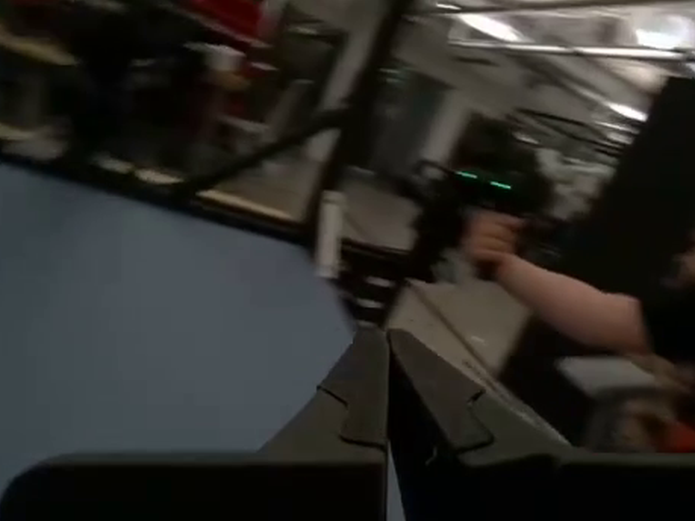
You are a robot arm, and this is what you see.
Distance from camera to pixel column 291, row 226: does it exceed 40 centimetres? (yes/no) Answer: yes
What distance is pixel column 224, row 61 from the camera at in cm? Answer: 254.4 centimetres
Judging from the image, how far is pixel column 291, row 226 from pixel column 224, row 61 in cm? Answer: 203.7 centimetres
Looking at this photo, what's the depth of pixel column 68, row 412 in cm? Answer: 32.3 centimetres
What's the depth of pixel column 221, row 255 in this frame in cm? Answer: 67.9 centimetres
Order pixel column 232, row 374 and pixel column 529, row 439 by distance to the camera: which is closest? Answer: pixel column 529, row 439
